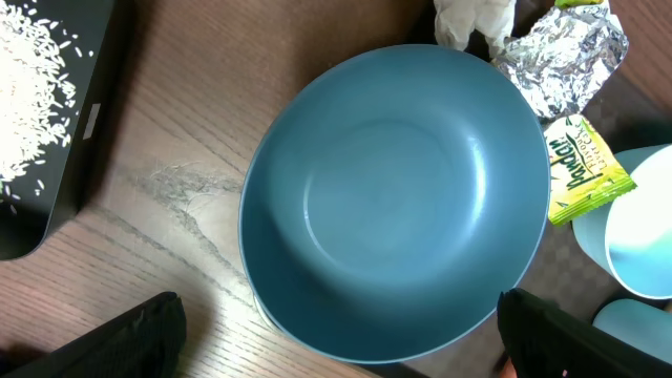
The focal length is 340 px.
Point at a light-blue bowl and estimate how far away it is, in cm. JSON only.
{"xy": [395, 204], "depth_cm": 25.7}
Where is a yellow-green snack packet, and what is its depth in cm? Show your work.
Location: (591, 179)
Endpoints: (553, 123), (595, 207)
Size in the image = √((595 - 553)² + (207 - 123)²) = 94 px
Physical size ≈ 6.5 cm
Distance from the camera = focal length · physical size / size in the image = 340 · 6.5 / 94 = 23.5 cm
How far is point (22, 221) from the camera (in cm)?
22.6
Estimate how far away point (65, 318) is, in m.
0.248
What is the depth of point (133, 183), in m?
0.235
